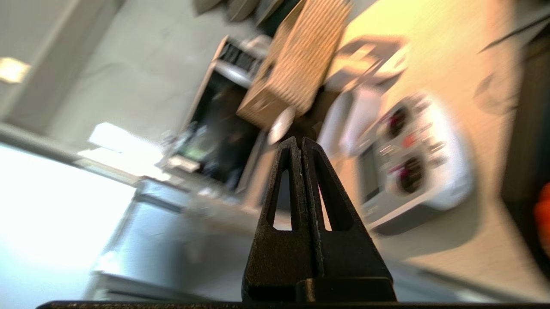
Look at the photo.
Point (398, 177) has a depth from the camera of 13.1 inches.
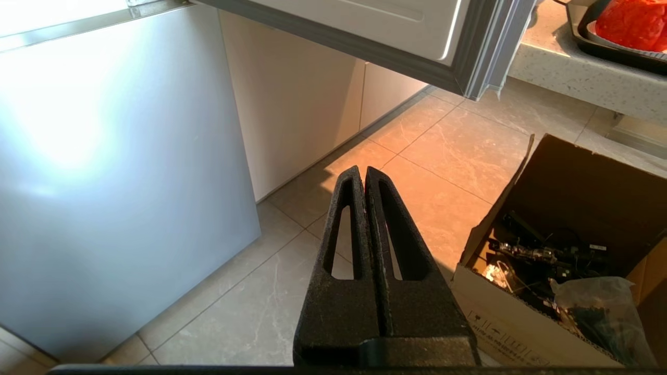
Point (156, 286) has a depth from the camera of 35.1 inches.
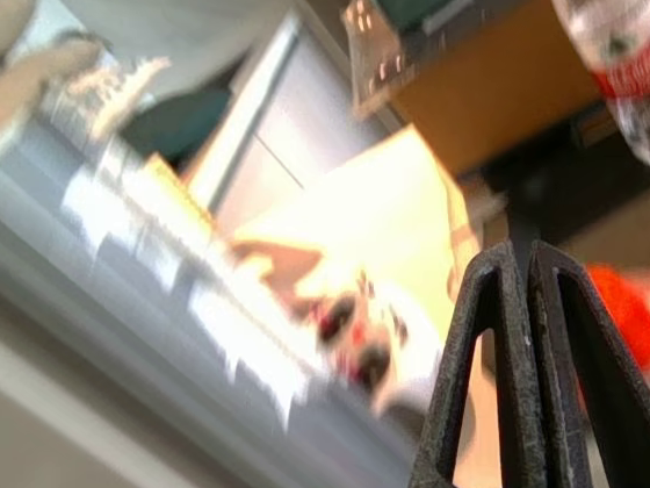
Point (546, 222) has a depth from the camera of 23.1 inches.
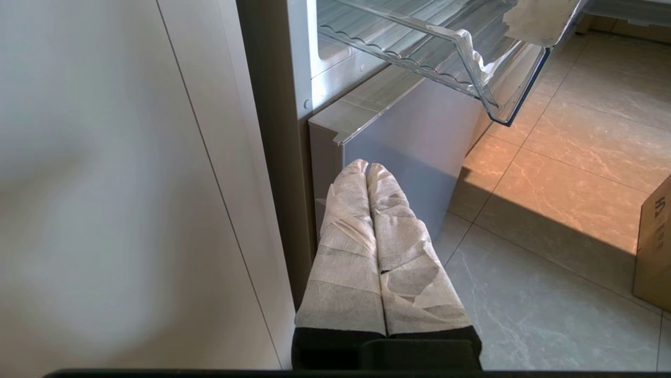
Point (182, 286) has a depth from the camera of 14.1 inches.
